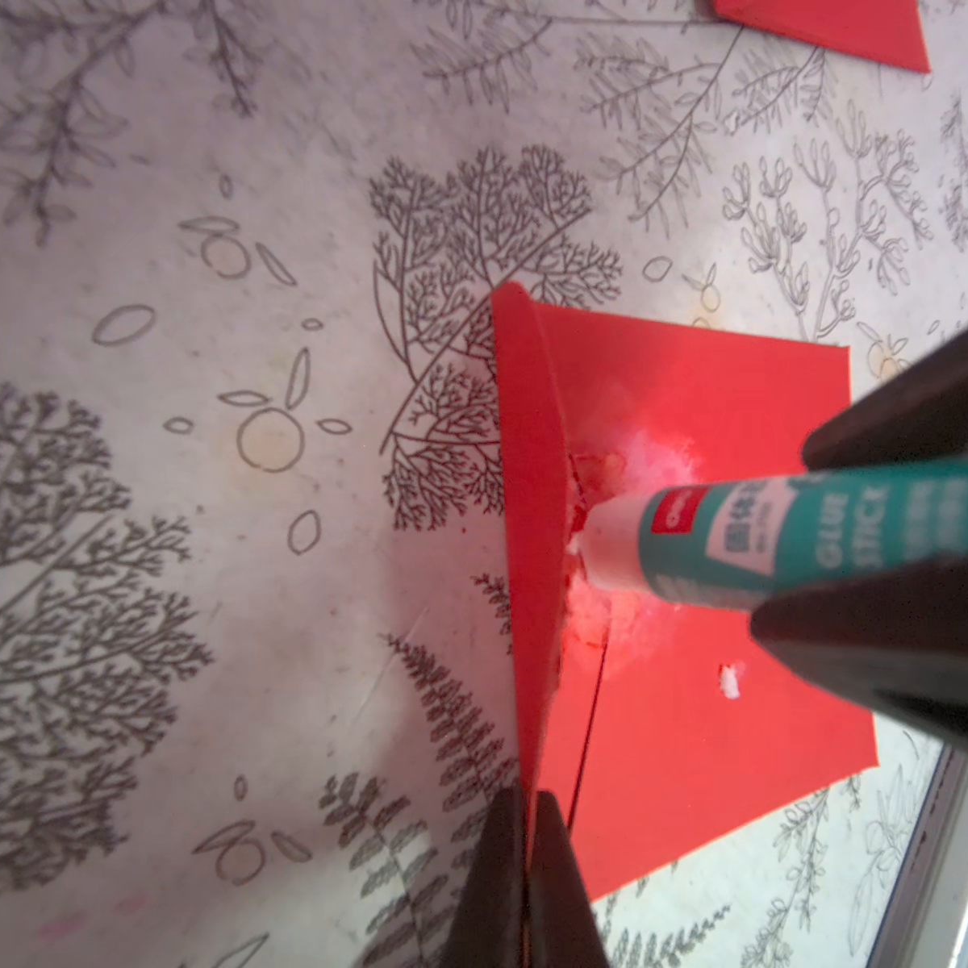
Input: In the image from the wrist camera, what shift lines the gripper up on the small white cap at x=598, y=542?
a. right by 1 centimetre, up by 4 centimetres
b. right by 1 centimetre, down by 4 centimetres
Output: a
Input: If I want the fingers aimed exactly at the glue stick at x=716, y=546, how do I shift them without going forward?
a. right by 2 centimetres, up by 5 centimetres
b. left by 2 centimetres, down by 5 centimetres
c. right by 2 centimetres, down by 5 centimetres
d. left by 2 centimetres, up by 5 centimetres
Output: a
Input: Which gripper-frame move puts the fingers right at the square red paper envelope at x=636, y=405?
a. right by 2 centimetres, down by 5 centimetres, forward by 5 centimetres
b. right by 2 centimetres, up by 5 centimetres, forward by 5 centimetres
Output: b
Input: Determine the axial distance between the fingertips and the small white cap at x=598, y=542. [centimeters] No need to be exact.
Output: 2 centimetres
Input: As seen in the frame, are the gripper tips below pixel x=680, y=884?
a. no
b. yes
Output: a
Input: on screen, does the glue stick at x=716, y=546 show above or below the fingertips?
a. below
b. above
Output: b
